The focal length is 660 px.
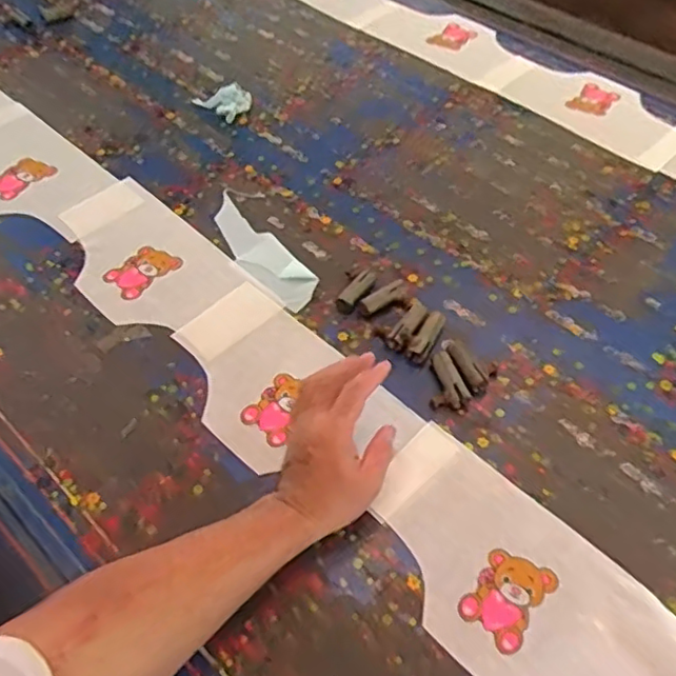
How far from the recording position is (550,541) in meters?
0.640

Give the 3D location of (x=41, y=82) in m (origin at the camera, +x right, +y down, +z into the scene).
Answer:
(-0.499, -0.429, 1.112)

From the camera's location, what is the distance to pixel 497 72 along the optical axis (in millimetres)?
1111

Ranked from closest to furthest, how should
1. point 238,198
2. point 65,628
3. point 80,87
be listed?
point 65,628 < point 238,198 < point 80,87

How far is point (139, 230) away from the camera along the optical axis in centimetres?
87.0

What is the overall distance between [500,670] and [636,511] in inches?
8.33

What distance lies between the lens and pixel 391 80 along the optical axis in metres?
1.099

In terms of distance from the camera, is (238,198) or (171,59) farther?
(171,59)

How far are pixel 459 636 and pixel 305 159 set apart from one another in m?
0.672

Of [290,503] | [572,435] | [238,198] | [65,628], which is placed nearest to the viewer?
[65,628]

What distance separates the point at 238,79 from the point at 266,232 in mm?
348

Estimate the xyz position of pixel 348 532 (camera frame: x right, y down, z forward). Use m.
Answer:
(0.009, 0.187, 0.636)

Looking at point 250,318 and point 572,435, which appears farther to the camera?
point 250,318

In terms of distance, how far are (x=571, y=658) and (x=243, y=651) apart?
280 mm

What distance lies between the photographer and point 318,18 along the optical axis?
119.1cm

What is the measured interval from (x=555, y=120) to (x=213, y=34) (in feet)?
2.034

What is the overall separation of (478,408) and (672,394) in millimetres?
217

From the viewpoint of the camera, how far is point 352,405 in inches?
23.08

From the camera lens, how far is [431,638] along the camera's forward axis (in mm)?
578

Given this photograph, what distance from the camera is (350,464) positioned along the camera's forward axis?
0.576 metres

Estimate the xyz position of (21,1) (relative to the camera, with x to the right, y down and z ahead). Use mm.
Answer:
(-553, -588, 1157)

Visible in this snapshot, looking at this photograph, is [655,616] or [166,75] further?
[166,75]

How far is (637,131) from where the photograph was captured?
3.374 feet
